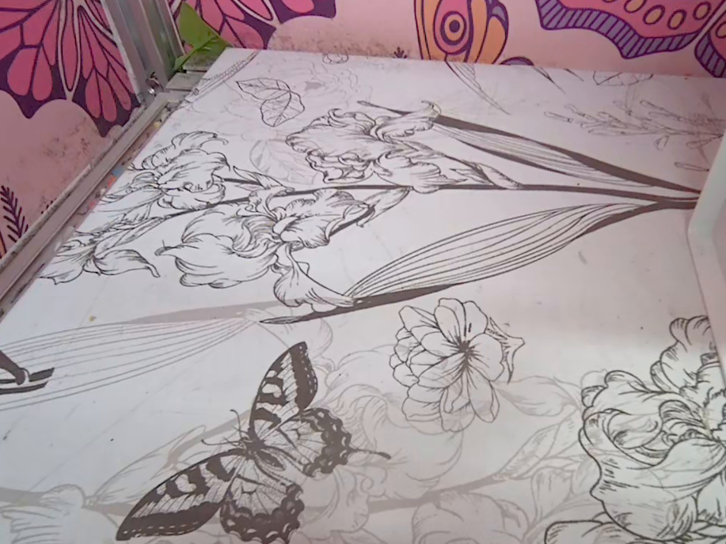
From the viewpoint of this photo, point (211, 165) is 33.4 centimeters away.
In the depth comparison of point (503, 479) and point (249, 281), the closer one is point (503, 479).
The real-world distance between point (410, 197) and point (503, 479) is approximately 16.1 centimeters.
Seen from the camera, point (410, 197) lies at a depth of 29.6 centimeters.
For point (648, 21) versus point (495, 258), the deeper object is point (648, 21).
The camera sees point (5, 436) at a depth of 21.7 centimeters.
